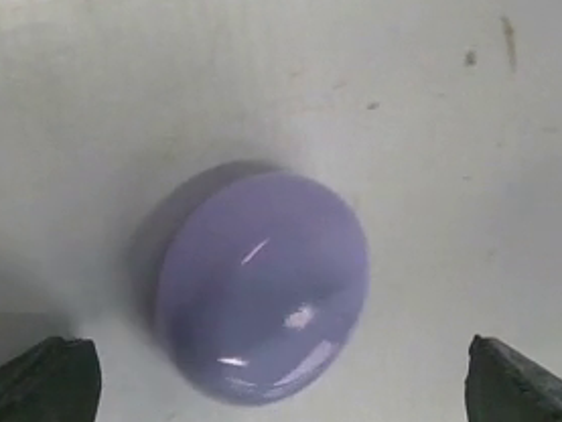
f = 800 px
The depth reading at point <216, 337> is 15.4 centimeters.
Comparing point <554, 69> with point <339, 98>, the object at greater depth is point <554, 69>.
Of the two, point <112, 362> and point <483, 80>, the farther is point <483, 80>.
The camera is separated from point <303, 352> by 16.8 centimeters.
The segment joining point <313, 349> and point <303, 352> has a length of 0.3 centimeters.
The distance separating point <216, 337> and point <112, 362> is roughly 2.2 centimeters.
